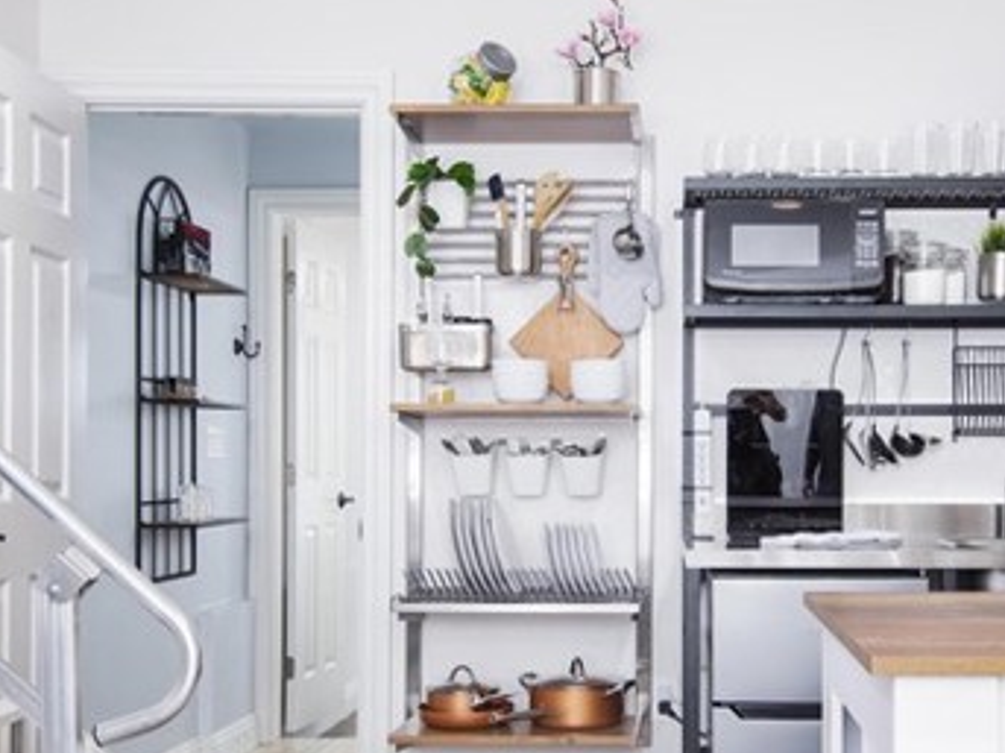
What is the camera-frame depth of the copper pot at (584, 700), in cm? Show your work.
Opposite edges: (521, 685), (634, 685)
Physical size parallel to the image plane ≈ 30.1 cm
Size in the image = 634 − 521 = 113 px
Focal length ≈ 1340 px
Distance from the camera = focal length × physical size ÷ size in the image = 1340 × 30.1 ÷ 113 = 356.9 cm
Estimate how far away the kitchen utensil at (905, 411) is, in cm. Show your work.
Opposite edges: (896, 341), (918, 458)
Physical size parallel to the image plane ≈ 33.2 cm
Size in the image = √((918 − 896)² + (458 − 341)²) = 119 px
Distance from the camera = focal length × physical size ÷ size in the image = 1340 × 33.2 ÷ 119 = 373.8 cm
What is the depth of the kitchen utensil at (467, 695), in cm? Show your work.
Opposite edges: (417, 710), (517, 710)
Physical size parallel to the image plane ≈ 26.7 cm
Size in the image = 517 − 417 = 100 px
Distance from the camera = focal length × physical size ÷ size in the image = 1340 × 26.7 ÷ 100 = 357.8 cm
